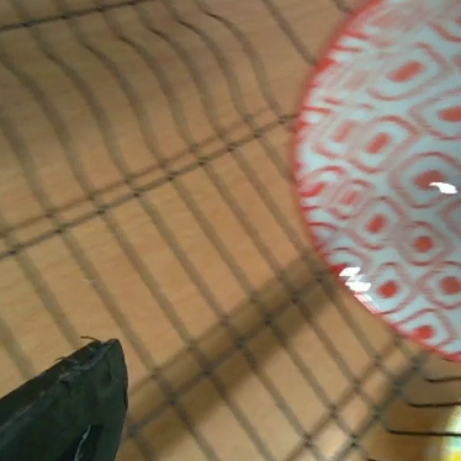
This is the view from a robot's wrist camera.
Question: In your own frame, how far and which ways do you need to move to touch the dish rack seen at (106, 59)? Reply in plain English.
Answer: Estimate: 14.2 centimeters to the left, 1.0 centimeters up and 28.7 centimeters forward.

